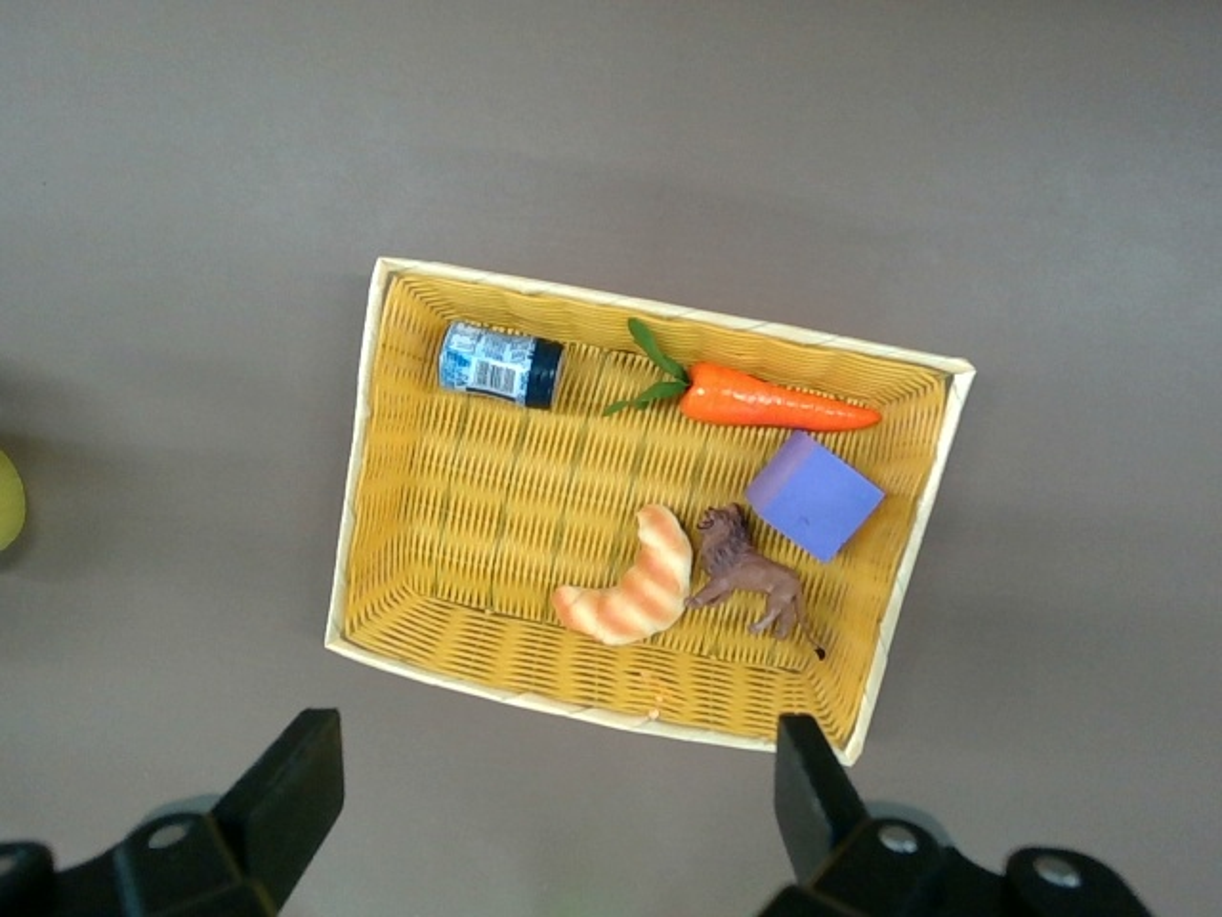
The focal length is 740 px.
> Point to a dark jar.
<501, 365>
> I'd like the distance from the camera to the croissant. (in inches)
18.4
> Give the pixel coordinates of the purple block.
<816, 495>
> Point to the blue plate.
not found
